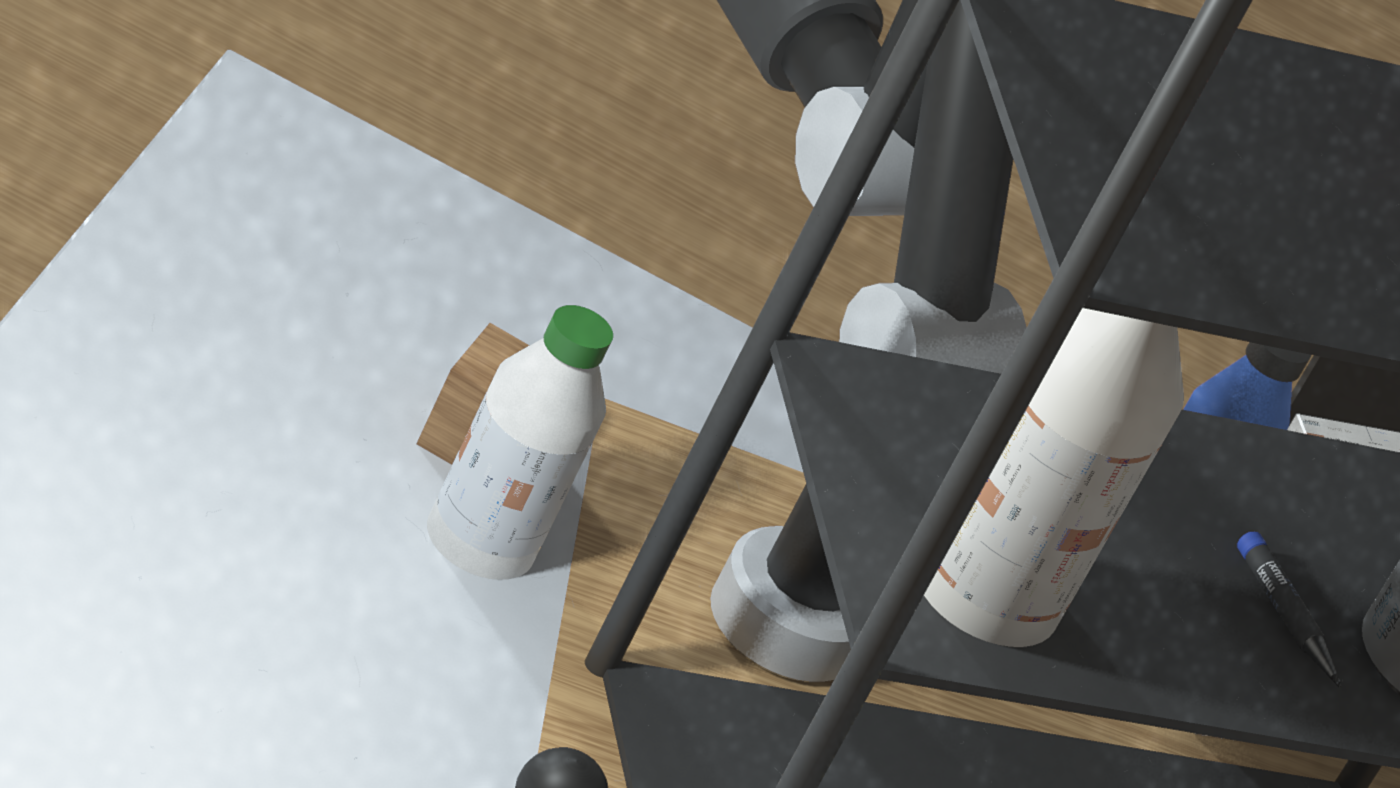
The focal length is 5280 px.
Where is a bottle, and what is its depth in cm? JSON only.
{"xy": [524, 449], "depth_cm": 245.8}
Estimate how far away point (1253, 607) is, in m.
2.34
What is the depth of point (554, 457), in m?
2.46
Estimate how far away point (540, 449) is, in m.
2.46
